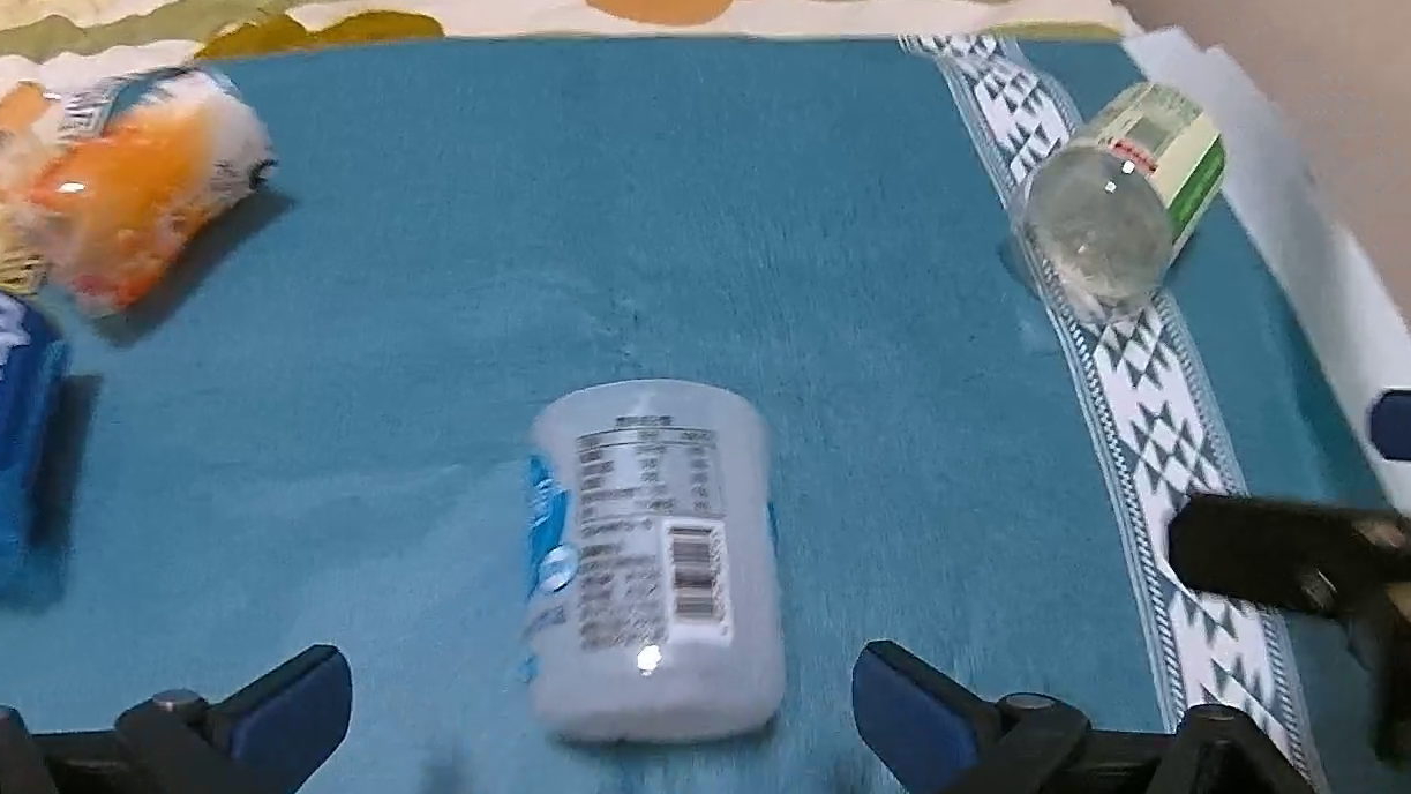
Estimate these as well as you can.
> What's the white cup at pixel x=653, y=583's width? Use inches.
~2.1 inches
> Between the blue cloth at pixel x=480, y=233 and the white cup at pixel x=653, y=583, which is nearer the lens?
the white cup
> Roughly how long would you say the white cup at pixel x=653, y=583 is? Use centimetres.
~8.1 centimetres
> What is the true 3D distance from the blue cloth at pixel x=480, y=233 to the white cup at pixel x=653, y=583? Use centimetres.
~16.5 centimetres
